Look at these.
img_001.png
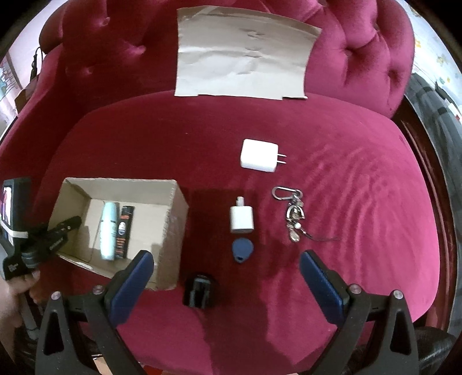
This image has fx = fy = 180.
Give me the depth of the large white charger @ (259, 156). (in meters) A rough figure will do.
About 0.25m.
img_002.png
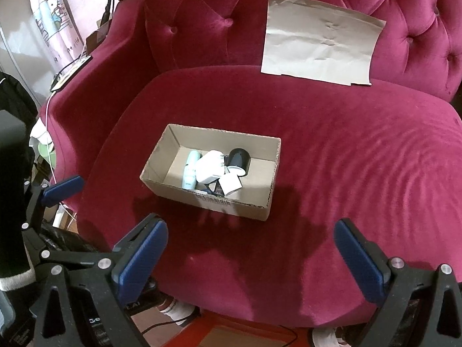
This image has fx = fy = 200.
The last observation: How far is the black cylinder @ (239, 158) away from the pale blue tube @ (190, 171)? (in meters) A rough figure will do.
Around 0.09m.
